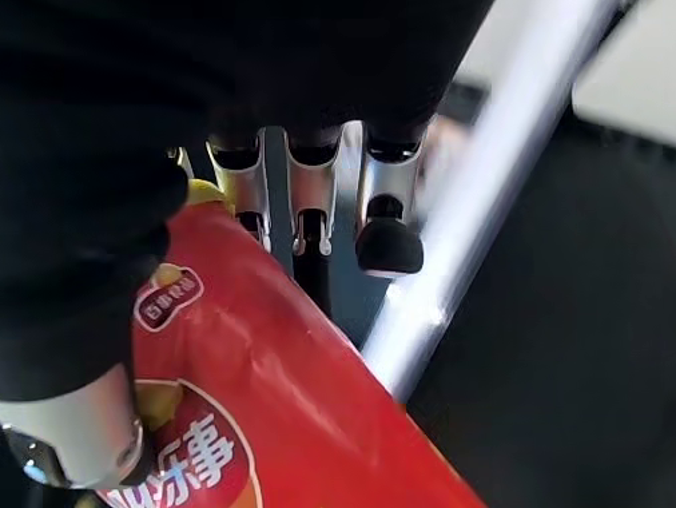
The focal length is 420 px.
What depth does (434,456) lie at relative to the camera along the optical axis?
0.109 m

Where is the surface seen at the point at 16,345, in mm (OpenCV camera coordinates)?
(-45, 13, 55)

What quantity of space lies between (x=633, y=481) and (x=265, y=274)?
55.2 cm

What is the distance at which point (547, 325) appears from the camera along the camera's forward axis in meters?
0.482

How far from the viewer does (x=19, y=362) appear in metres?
0.056

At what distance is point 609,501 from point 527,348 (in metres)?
0.194

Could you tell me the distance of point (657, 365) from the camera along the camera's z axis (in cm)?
45.1

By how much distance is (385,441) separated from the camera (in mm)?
105

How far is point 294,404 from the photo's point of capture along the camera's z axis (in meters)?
0.099

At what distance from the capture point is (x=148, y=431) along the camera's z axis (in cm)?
8.8

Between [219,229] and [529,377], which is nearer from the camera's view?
[219,229]

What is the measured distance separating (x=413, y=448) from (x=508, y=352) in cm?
43.1

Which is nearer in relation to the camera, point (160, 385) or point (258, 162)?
point (160, 385)

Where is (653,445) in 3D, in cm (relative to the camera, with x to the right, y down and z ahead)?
(32.9, 20.2, 46.2)

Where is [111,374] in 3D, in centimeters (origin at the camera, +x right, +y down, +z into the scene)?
(-3.9, 2.1, 6.9)

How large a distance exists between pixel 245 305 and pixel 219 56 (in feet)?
0.195

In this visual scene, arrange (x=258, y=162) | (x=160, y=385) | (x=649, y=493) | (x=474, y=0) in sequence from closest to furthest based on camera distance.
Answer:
1. (x=474, y=0)
2. (x=160, y=385)
3. (x=258, y=162)
4. (x=649, y=493)

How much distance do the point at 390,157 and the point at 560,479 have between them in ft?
1.747

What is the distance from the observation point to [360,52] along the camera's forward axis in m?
0.075

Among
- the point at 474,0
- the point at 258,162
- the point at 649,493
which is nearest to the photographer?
the point at 474,0

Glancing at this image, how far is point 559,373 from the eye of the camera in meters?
0.485

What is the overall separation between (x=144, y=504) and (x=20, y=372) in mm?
47

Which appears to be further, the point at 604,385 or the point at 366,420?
the point at 604,385
